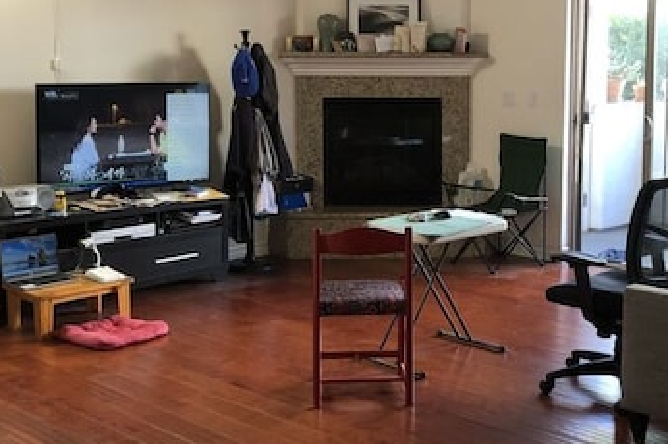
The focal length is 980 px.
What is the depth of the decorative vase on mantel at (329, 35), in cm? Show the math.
Edge pixels: (330, 12), (330, 52)
Actual span ≈ 29.0 cm
Span in the image = 52 - 12 = 40 px
Distance = focal length × actual span / span in the image = 980 × 29.0 / 40 = 710.5 cm
